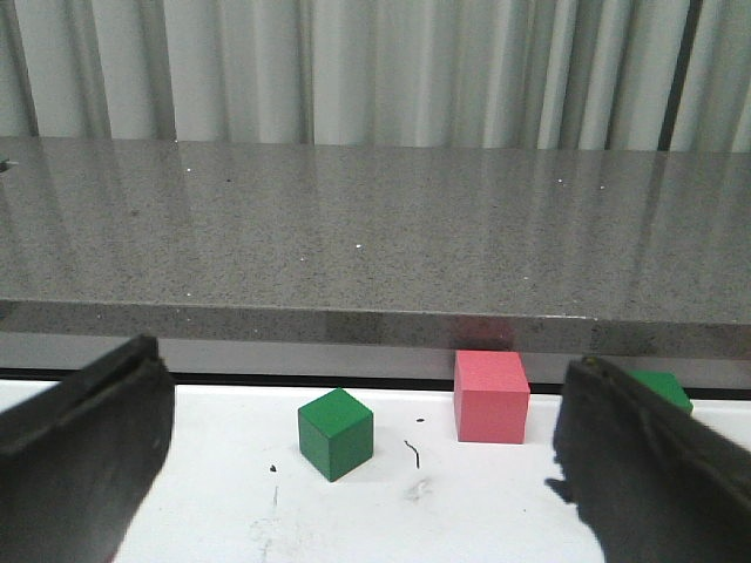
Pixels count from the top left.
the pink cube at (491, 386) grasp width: 6.5 centimetres
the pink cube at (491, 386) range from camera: 51.1 centimetres
